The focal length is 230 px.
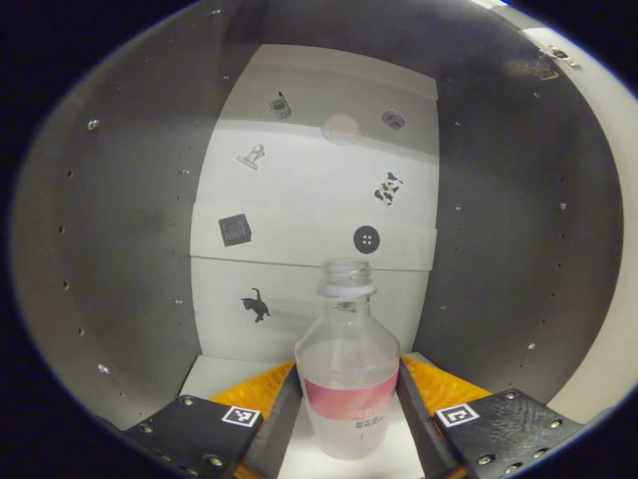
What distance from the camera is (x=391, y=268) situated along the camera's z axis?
0.33 metres

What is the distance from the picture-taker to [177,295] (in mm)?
238

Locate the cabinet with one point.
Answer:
[127, 221]

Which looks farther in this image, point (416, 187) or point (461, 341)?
point (416, 187)

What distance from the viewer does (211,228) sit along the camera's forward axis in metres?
0.28

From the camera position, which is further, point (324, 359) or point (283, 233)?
point (283, 233)

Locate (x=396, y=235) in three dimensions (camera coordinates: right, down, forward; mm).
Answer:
(116, -6, 327)

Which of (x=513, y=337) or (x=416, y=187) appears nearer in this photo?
(x=513, y=337)

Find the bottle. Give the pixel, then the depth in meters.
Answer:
(347,371), 0.092 meters

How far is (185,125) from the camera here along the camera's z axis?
0.19m

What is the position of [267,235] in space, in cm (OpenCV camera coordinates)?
(-6.8, -0.7, 29.8)

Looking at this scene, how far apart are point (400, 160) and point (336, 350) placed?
1.080 ft

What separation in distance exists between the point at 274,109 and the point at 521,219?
0.37 m

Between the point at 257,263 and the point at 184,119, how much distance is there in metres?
0.23

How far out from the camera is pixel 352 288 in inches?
4.08

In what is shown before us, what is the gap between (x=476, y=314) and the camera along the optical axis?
224mm

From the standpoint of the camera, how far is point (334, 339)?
0.10m

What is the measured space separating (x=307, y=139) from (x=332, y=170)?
0.07 meters

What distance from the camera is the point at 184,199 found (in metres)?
0.24
